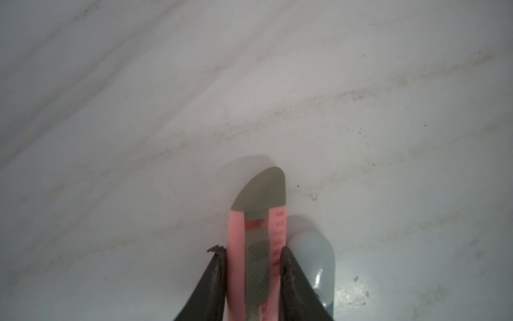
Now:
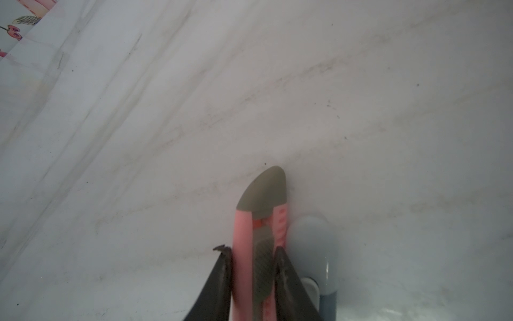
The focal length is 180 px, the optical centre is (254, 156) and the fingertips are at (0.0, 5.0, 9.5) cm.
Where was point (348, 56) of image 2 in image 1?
[376, 89]
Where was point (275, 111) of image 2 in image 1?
[309, 130]
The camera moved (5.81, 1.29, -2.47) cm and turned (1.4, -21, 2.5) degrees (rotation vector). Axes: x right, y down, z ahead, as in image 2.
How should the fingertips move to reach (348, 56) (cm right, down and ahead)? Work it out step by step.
Same point in image 1: (376, 89)
Lens distortion: small
Without the rotation = (376, 89) rotated by (-1.4, 21, -2.5) degrees = (504, 57)
Parallax in x = 504 − 348 = 156 px
Pixels from centre = 504 − 254 = 250 px
Depth = (focal length × move right − pixels from centre × move ahead) ÷ parallax = (180 × 5.81 − 250 × (-2.47)) ÷ 156 = (1045.8 − (-617.5)) ÷ 156 = 1663.3 ÷ 156 = 10.7 cm
Right of the camera ≈ 5.6 cm
Down from the camera ≈ -5.6 cm
Offset = (right, down, depth) − fingertips = (5.6, -5.6, 10.7) − (0.0, 5.0, 9.5) = (5.6, -10.6, 1.2) cm
Between the fingers? no
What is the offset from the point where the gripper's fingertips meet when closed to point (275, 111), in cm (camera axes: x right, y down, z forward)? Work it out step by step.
Same point in image 1: (309, 130)
Lens distortion: small
Without the rotation = (309, 130) rotated by (-1.4, 21, -2.5) degrees = (393, 125)
Parallax in x = 393 − 275 = 118 px
Pixels from centre = 393 − 254 = 139 px
Depth = (focal length × move right − pixels from centre × move ahead) ÷ parallax = (180 × 5.81 − 139 × (-2.47)) ÷ 118 = (1045.8 − (-343.33)) ÷ 118 = 1389.13 ÷ 118 = 11.8 cm
Right of the camera ≈ 1.4 cm
Down from the camera ≈ -2.8 cm
Offset = (right, down, depth) − fingertips = (1.4, -2.8, 11.8) − (0.0, 5.0, 9.5) = (1.4, -7.8, 2.3) cm
Between the fingers? no
